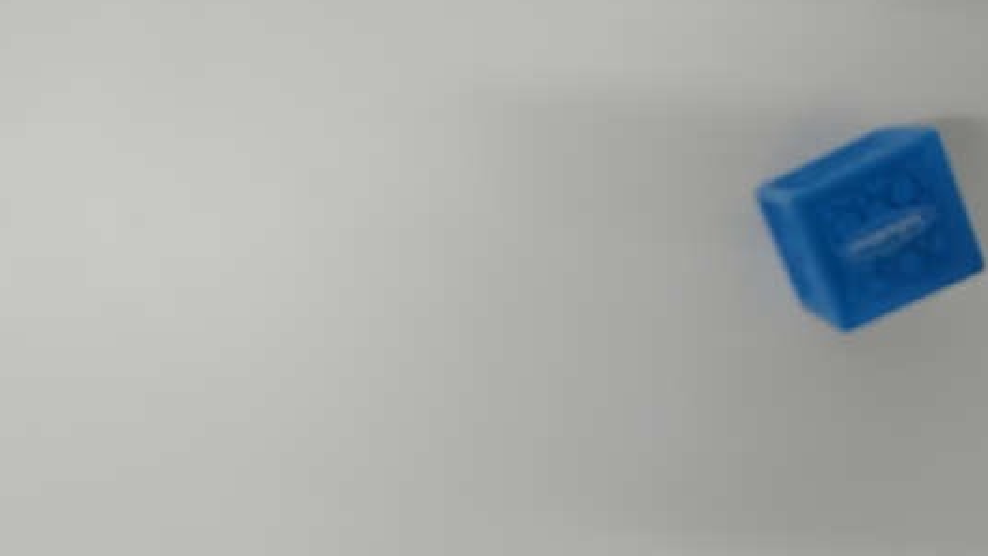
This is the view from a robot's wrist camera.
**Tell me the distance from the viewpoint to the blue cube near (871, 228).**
The blue cube near (871, 228) appears at a camera distance of 13.0 in.

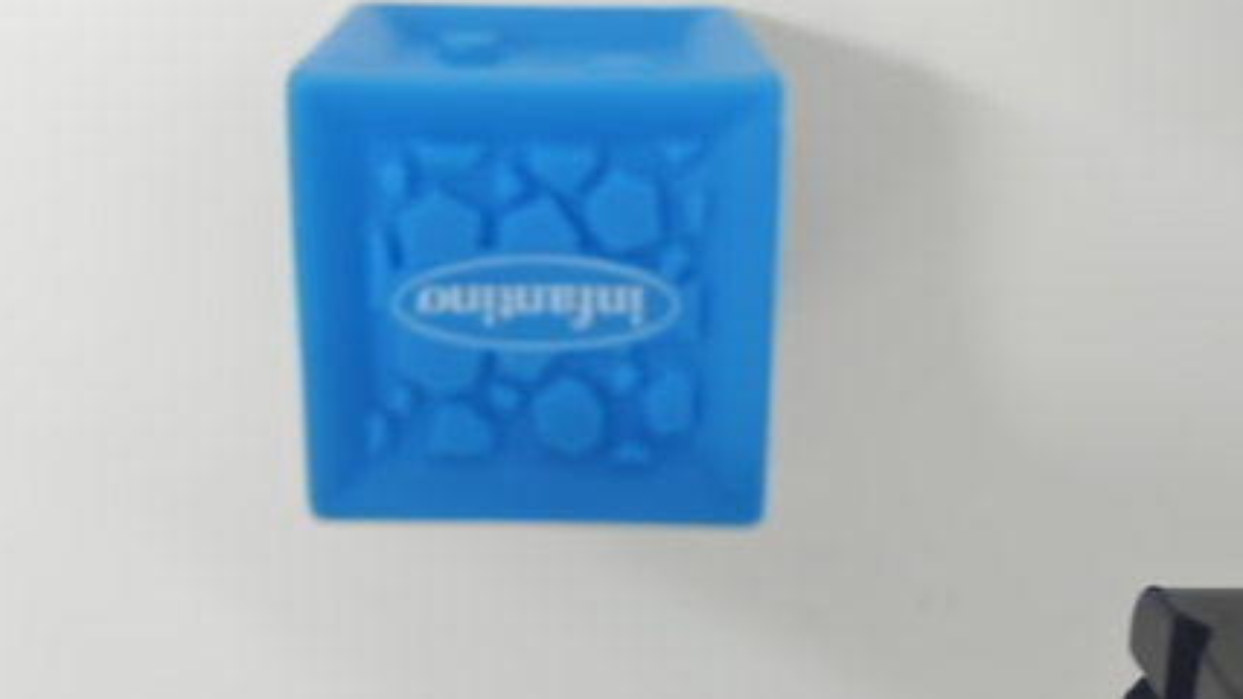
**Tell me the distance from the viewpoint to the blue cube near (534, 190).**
The blue cube near (534, 190) appears at a camera distance of 6.5 in.

